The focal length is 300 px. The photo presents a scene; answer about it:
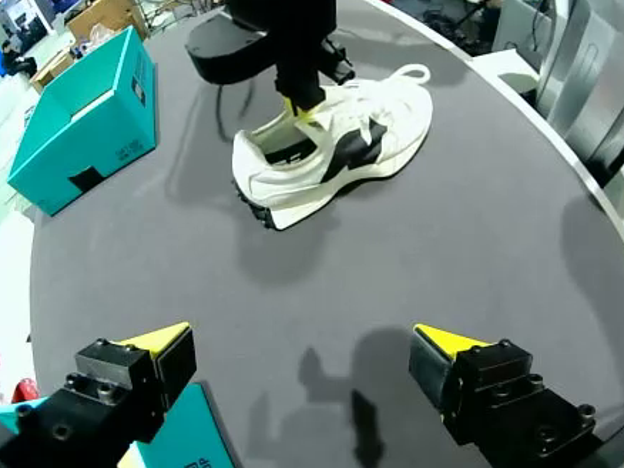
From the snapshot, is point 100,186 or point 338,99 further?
point 100,186

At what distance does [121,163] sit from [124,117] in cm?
9.9

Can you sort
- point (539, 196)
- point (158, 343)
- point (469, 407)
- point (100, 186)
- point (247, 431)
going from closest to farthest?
point (469, 407), point (158, 343), point (247, 431), point (539, 196), point (100, 186)

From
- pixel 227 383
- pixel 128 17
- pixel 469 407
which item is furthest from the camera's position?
pixel 128 17

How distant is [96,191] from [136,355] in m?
0.539

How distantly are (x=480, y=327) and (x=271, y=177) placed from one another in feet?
0.915

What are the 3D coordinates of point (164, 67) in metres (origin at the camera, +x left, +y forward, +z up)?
(0.378, 0.617, 0.418)

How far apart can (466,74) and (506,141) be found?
0.176 m

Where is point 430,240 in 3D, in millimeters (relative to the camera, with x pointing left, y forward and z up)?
(-140, 336, -8)

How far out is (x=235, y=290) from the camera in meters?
0.345

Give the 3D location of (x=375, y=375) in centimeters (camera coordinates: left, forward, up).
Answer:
(-6.5, 28.3, -14.7)

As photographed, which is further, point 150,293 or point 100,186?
point 100,186

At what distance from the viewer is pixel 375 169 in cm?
36.6

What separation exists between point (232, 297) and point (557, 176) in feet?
1.626

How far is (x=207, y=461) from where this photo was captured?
217 mm

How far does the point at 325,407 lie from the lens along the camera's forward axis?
27.6 centimetres

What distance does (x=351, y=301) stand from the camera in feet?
1.054

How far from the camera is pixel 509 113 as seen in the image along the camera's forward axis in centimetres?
40.5

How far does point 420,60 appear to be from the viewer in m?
0.486

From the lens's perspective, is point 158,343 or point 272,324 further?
point 272,324

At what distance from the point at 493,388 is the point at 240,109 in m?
0.523

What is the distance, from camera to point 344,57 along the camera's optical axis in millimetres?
213

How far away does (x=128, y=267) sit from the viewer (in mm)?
379
